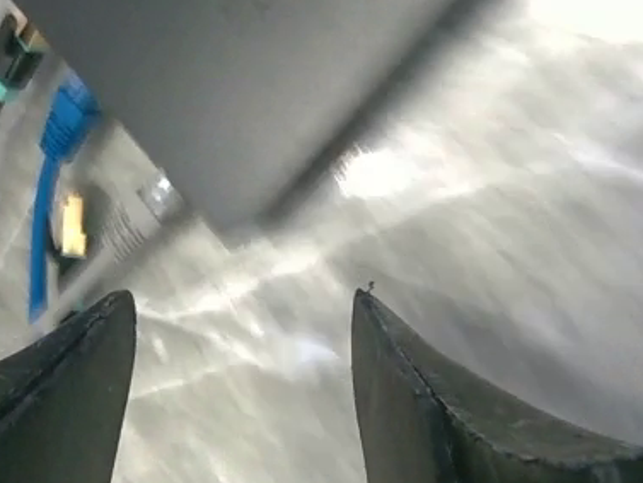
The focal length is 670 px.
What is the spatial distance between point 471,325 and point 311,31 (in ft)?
0.278

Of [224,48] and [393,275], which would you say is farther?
[393,275]

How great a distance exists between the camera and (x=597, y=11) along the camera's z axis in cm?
15.1

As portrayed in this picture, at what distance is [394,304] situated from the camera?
18.6 centimetres

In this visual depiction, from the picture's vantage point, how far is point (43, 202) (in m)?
0.214

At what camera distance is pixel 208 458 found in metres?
0.226

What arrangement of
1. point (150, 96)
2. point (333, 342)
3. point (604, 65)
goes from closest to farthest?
point (604, 65) → point (150, 96) → point (333, 342)

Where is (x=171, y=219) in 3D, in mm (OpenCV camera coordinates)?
(-48, -7, 212)

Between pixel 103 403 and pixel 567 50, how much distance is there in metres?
0.125

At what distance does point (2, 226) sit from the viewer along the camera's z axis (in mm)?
245

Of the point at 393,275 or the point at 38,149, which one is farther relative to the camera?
the point at 38,149

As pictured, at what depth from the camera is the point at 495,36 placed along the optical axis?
0.527ft

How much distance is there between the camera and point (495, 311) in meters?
0.175

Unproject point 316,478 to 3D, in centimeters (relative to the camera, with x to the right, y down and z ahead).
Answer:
(-0.2, 7.3, 20.9)

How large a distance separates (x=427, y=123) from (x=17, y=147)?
14.9 cm

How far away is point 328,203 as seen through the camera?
0.188 m

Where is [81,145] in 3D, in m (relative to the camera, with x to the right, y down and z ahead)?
(-0.078, -0.031, 0.212)

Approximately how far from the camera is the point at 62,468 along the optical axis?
0.094 meters

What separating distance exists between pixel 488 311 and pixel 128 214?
117 millimetres

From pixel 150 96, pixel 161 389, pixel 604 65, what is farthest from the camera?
pixel 161 389

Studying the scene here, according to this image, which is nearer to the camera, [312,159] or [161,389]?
[312,159]

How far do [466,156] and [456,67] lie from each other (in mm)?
22

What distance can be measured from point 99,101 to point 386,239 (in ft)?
0.289
